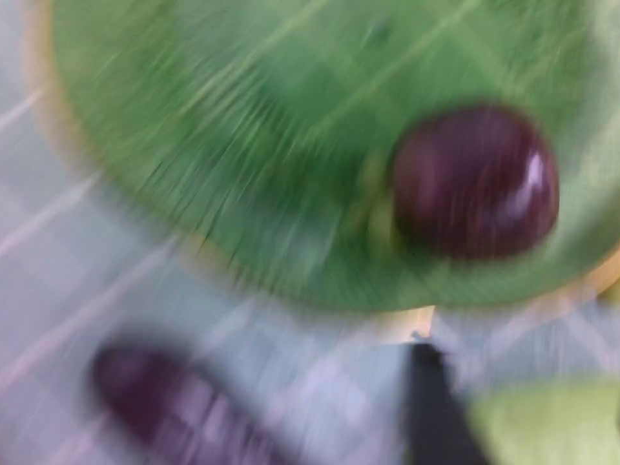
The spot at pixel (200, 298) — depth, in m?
0.246 metres
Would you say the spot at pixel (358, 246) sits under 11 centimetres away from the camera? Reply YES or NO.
NO
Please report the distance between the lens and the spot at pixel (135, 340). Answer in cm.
24.3 centimetres
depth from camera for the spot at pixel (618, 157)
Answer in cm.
23.4 centimetres
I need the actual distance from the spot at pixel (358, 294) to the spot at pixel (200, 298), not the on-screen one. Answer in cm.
6.9 centimetres
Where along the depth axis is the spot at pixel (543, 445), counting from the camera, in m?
0.221 metres
